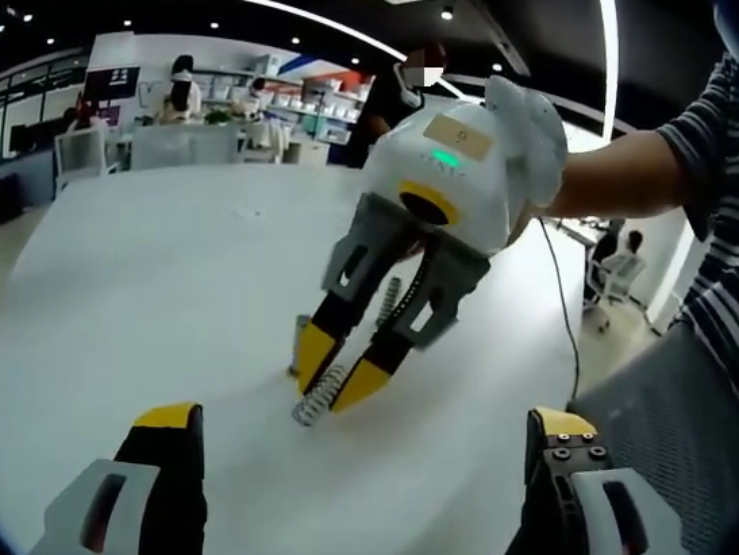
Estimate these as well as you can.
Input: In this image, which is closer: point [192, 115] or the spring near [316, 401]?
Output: It looks like the spring near [316, 401] is nearer.
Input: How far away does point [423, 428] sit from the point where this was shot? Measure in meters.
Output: Maybe 0.200 meters.
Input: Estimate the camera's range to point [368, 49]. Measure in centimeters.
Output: About 413.6 centimeters.
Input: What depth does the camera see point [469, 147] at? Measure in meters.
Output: About 0.093 meters.
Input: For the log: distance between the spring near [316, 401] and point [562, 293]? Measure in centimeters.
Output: Somewhere around 60.5 centimeters.
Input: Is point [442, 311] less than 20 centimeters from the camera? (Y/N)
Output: Y.
